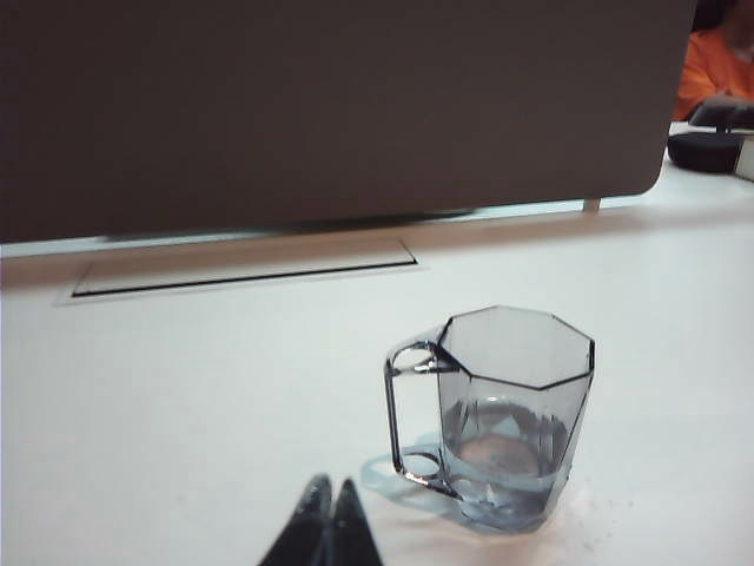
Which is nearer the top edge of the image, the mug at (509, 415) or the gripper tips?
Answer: The mug at (509, 415) is closer to the top edge than the gripper tips.
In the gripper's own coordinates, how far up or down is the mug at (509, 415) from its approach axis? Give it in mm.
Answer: You'd move 97 mm down.
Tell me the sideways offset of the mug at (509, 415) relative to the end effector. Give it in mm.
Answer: That's 66 mm to the right.
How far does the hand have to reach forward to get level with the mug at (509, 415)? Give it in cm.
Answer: That'd be 12.7 cm.
